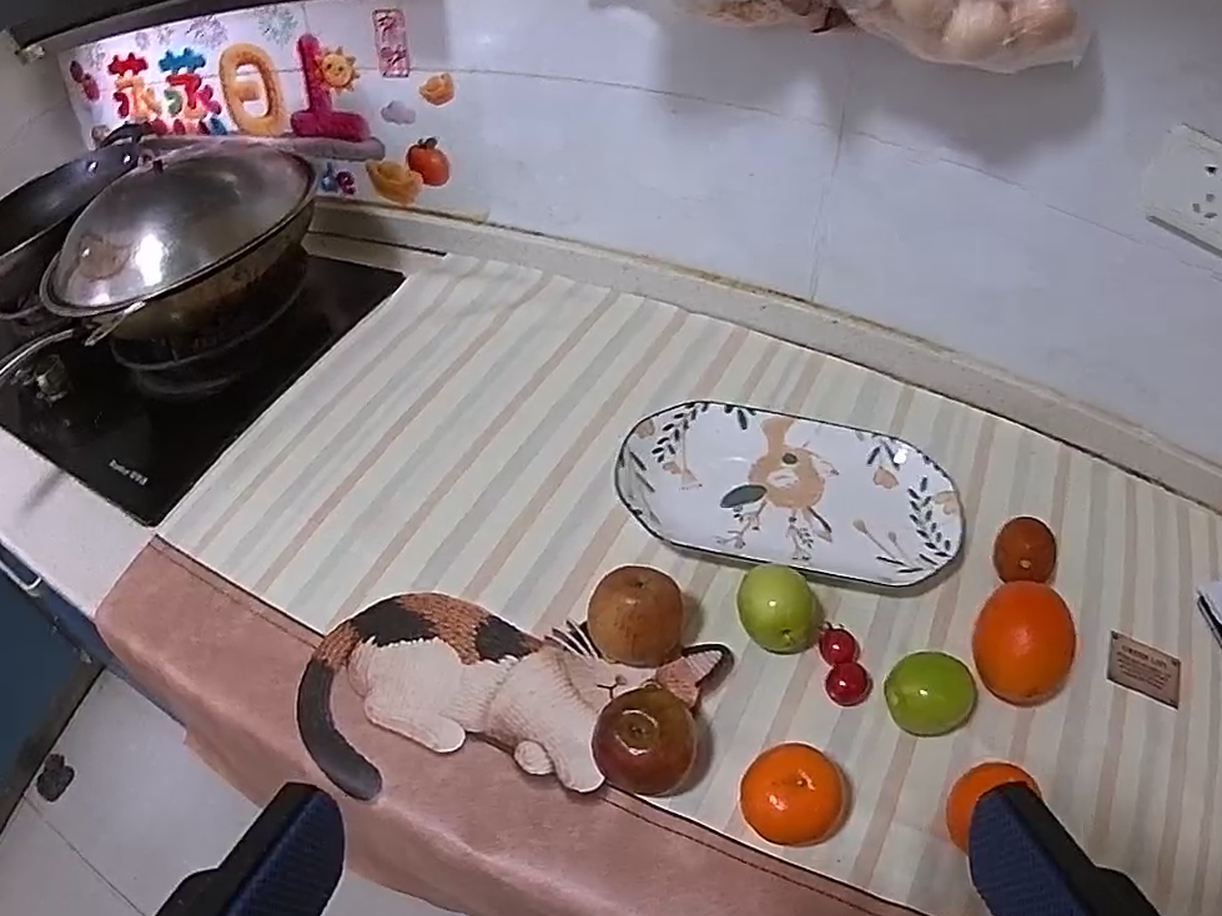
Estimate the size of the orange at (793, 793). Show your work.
Actual span ≈ 6.2 cm
Opposite edges: (740, 793), (844, 793)
Span in pixels = 844 - 740 = 104 px
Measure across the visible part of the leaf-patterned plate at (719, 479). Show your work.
Actual span ≈ 28.2 cm
Opposite edges: (617, 459), (963, 525)
Span in pixels = sqrt((963 - 617)^2 + (525 - 459)^2) = 352 px
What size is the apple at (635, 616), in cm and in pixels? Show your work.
Actual span ≈ 6.5 cm
Opposite edges: (628, 664), (644, 566)
Span in pixels = sqrt((644 - 628)^2 + (664 - 566)^2) = 99 px
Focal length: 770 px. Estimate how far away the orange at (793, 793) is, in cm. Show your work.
Depth = focal length * actual span / span in pixels = 770 * 6.2 / 104 = 45.9 cm
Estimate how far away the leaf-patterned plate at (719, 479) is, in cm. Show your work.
Depth = focal length * actual span / span in pixels = 770 * 28.2 / 352 = 61.7 cm
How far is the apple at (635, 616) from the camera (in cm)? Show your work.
Depth = focal length * actual span / span in pixels = 770 * 6.5 / 99 = 50.6 cm
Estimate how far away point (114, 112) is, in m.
0.839
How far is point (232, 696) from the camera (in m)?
0.496
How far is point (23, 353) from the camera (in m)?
0.512
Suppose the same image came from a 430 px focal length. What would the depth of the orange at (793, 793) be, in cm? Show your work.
Depth = focal length * actual span / span in pixels = 430 * 6.2 / 104 = 25.6 cm
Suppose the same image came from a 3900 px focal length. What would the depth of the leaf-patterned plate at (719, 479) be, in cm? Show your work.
Depth = focal length * actual span / span in pixels = 3900 * 28.2 / 352 = 312.4 cm
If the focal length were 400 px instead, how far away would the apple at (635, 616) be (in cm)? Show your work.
Depth = focal length * actual span / span in pixels = 400 * 6.5 / 99 = 26.3 cm
